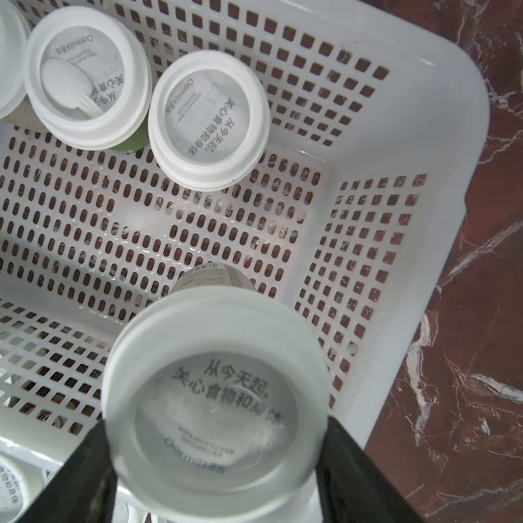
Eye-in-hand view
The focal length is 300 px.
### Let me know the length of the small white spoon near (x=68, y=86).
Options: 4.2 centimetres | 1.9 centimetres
4.2 centimetres

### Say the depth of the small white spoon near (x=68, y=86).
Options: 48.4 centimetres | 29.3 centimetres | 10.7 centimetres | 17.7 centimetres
17.7 centimetres

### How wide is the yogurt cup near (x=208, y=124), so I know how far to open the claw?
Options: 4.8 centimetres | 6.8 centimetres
6.8 centimetres

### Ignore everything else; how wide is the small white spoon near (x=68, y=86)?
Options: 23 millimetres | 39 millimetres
23 millimetres

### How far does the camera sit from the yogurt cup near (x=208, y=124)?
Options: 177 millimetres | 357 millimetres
177 millimetres

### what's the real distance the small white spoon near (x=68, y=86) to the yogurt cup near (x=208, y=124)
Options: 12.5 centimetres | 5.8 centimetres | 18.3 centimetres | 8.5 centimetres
8.5 centimetres

